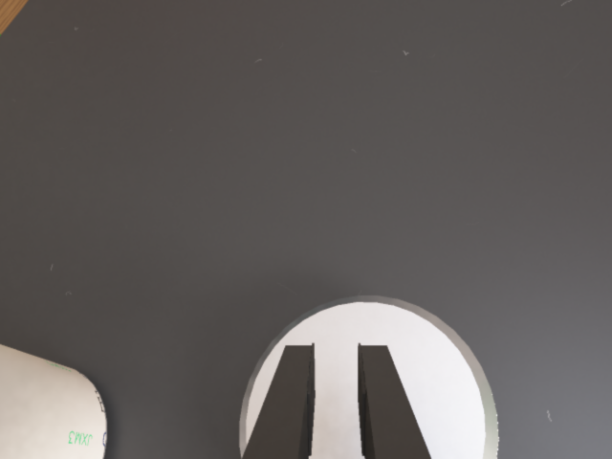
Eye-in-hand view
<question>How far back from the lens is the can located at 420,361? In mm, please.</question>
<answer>163 mm</answer>
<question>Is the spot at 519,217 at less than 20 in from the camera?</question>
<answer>yes</answer>
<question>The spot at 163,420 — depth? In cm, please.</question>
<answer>21.5 cm</answer>
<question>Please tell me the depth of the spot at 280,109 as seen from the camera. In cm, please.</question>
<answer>28.0 cm</answer>
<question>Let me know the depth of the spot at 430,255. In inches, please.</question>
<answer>8.5 in</answer>
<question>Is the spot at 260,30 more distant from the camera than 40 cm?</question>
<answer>no</answer>
